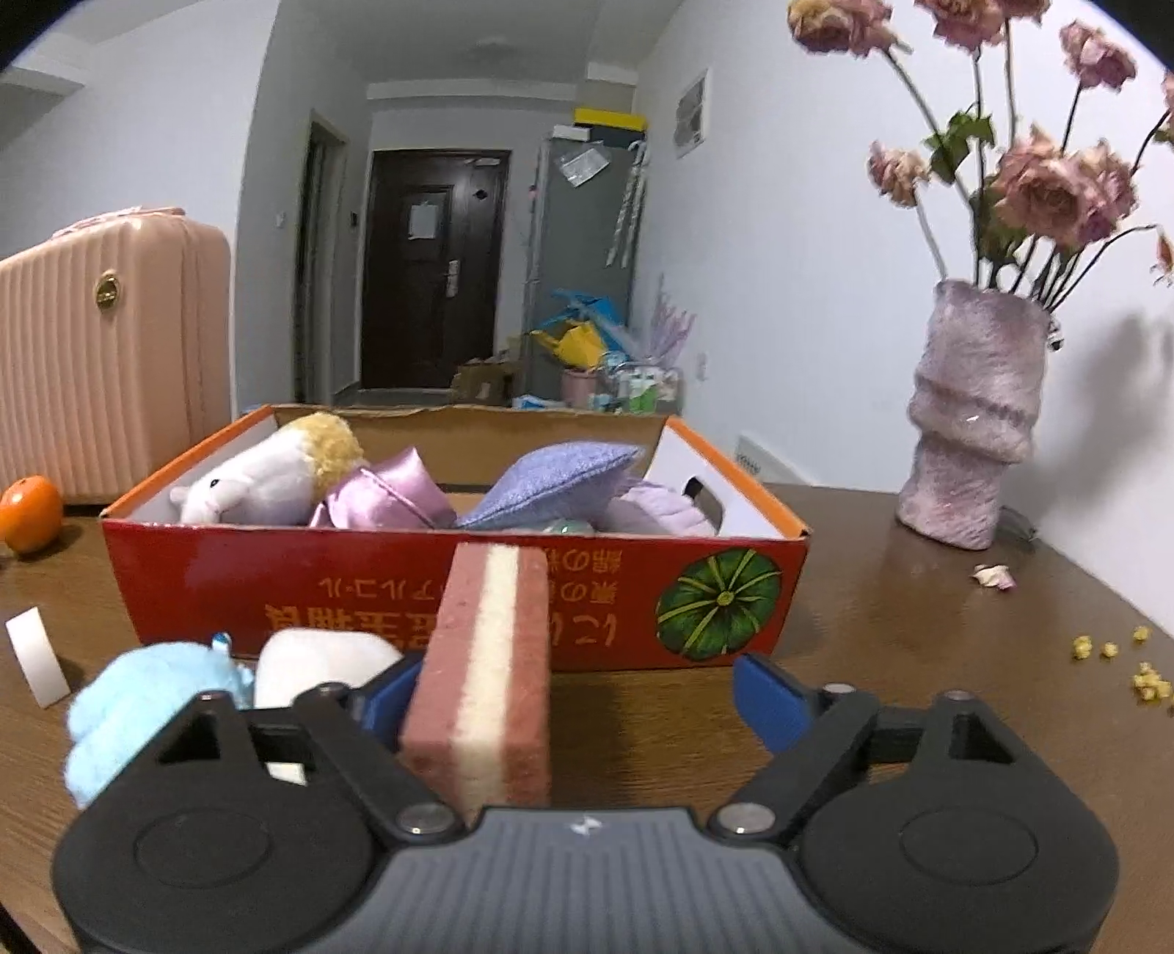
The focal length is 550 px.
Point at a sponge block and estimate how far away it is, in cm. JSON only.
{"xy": [475, 737], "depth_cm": 9.7}
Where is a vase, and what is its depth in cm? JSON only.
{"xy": [980, 372], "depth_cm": 36.2}
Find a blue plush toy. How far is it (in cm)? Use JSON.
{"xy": [148, 684], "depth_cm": 13.6}
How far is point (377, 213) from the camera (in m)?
3.73
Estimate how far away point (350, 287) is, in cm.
374.2
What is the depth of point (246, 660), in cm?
21.0
